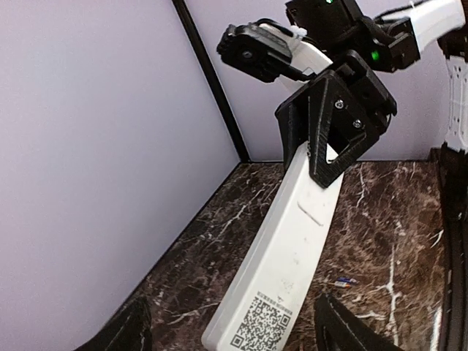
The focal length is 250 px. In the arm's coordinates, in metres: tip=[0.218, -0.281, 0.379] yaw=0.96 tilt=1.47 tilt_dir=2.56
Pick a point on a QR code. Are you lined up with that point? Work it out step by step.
QR code: at (262, 328)
Going straight down, the gripper lands at: (241, 319)
Gap right in the image: about 0.006 m
Gap up in the image: about -0.001 m
Image right, in the arm's axes = (cos(yaw), sin(yaw)) = (cos(0.96), sin(0.96)) = (0.574, 0.819)
Image up, in the arm's axes = (-sin(yaw), cos(yaw)) = (-0.819, 0.574)
Move = gap right * image right + gap up * image up = 0.006 * (0.574, 0.819) + (-0.001) * (-0.819, 0.574) = (0.004, 0.004) m
Target = tip + move = (0.218, -0.281) + (0.004, 0.004) = (0.222, -0.277) m
Distance to move = sqrt(0.004^2 + 0.004^2) = 0.006 m
Lined up (within 0.02 m)? 0.006 < 0.02, so yes
